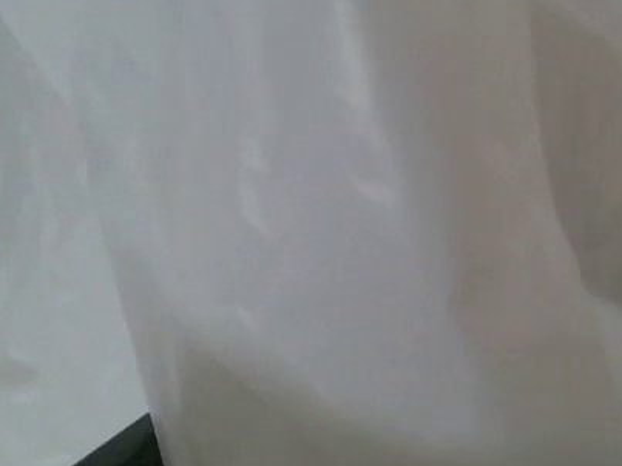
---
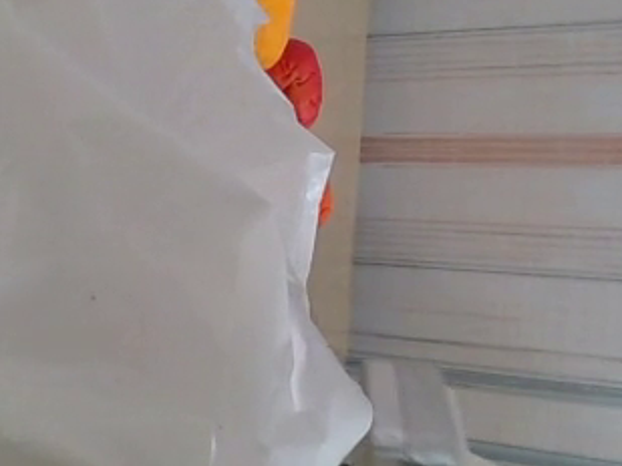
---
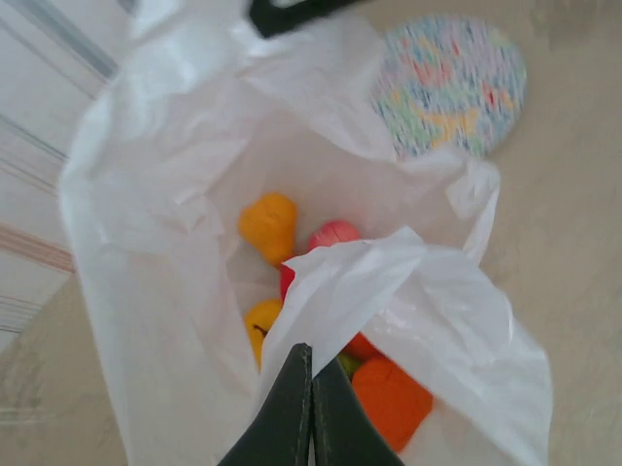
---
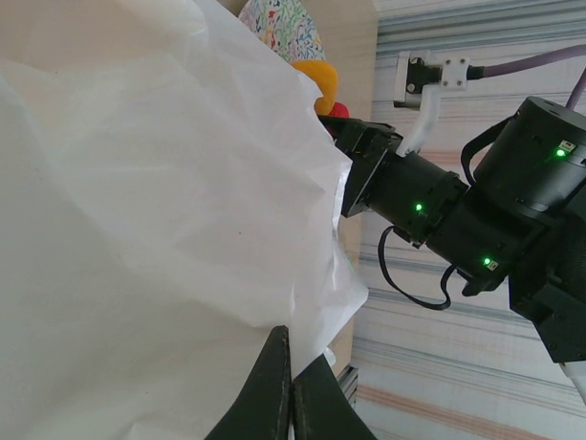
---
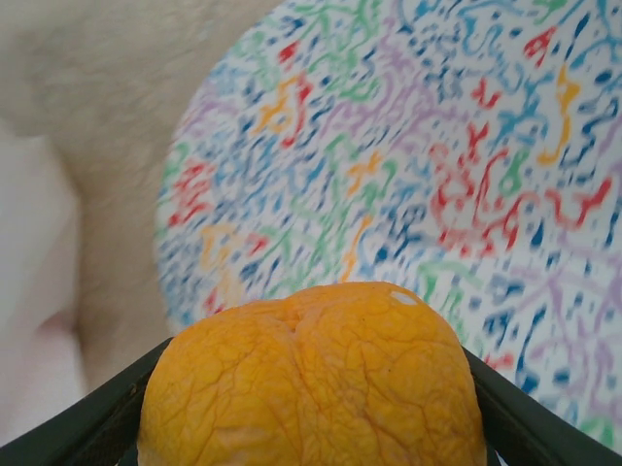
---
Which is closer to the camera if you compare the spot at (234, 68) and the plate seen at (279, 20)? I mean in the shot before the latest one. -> the spot at (234, 68)
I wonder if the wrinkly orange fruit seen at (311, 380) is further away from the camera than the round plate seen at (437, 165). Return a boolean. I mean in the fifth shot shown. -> false
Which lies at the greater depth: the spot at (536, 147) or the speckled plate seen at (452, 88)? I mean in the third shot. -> the speckled plate seen at (452, 88)
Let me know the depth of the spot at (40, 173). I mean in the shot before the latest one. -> 20.3 cm
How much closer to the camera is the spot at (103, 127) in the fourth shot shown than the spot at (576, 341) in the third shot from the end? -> 8.2 cm
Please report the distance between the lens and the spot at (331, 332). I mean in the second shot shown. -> 72.7 cm
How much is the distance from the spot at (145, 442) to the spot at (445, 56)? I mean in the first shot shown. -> 12.1 cm
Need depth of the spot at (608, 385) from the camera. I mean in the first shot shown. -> 12.3 cm
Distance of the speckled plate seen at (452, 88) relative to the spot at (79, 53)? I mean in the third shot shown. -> 45.9 cm
